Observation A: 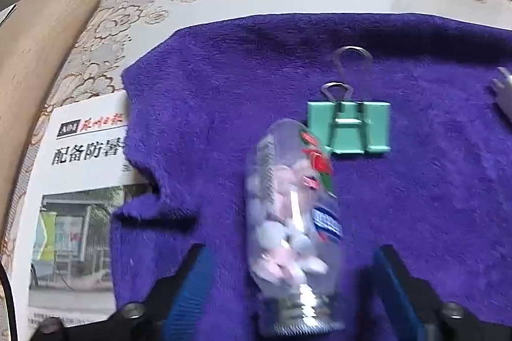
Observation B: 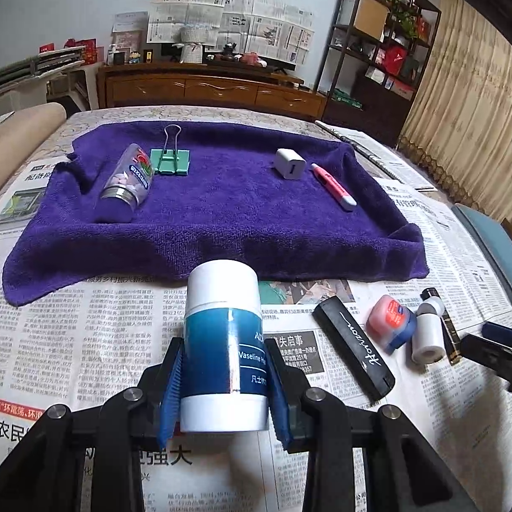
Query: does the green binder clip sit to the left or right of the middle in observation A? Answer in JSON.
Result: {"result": "right"}
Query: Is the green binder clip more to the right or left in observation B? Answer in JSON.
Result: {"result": "left"}
